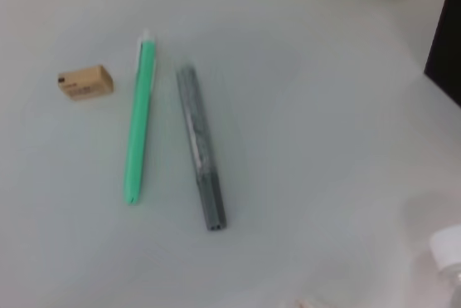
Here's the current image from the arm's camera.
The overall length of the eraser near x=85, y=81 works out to 3.6 cm.
